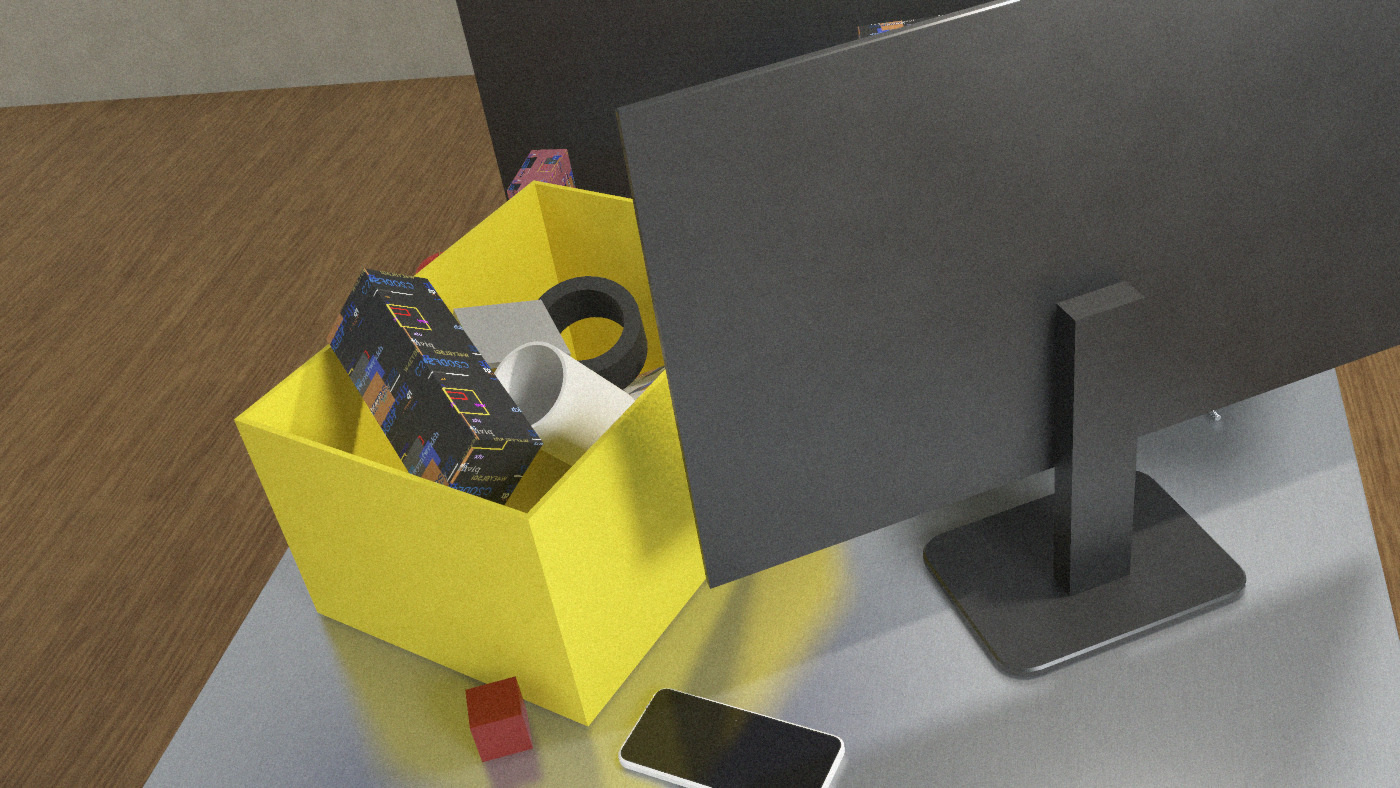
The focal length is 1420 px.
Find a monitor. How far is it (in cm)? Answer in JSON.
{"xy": [1015, 284], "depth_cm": 97.6}
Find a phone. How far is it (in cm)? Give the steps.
Position in the image: (726, 746)
Endpoints: (635, 725), (830, 781)
Size in pixels = √((830 − 635)² + (781 − 725)²) = 203 px
True size ≈ 15.9 cm
Depth = focal length × true size / size in pixels = 1420 × 15.9 / 203 = 111.2 cm
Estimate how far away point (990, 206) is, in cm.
93.2
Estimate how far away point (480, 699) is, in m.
1.098
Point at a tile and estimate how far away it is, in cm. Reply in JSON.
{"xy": [508, 328], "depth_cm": 126.2}
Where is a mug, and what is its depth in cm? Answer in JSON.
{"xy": [574, 406], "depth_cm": 110.7}
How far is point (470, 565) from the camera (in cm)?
106.2
